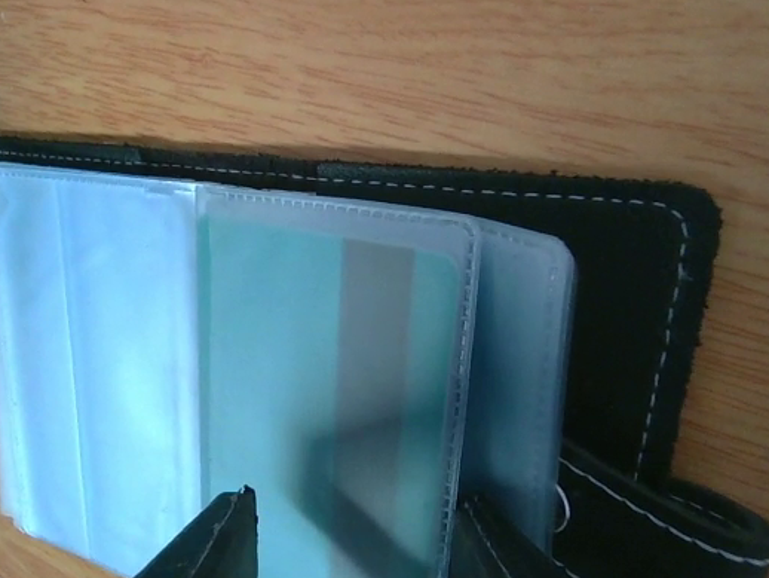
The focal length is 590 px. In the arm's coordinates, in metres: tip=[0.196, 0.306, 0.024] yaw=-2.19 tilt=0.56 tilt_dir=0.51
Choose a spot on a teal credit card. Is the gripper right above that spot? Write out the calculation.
Teal credit card: pixel (308, 410)
Where the gripper would land: (364, 511)
Offset right in the picture ≈ -0.011 m
Offset up in the picture ≈ 0.015 m
Picture right, in the arm's axes = (cos(yaw), sin(yaw)) = (cos(-2.19), sin(-2.19)) = (-0.580, -0.814)
Picture up, in the arm's axes = (-sin(yaw), cos(yaw)) = (0.814, -0.580)
Move = offset right × picture right + offset up × picture up = -0.011 × (-0.580, -0.814) + 0.015 × (0.814, -0.580) = (0.019, 0.000) m
Target = tip + move = (0.196, 0.306) + (0.019, 0.000) = (0.215, 0.306) m
Distance to move = √(0.019² + 0.000²) = 0.019 m
Lined up (within 0.02 m)? 0.019 < 0.02, so yes
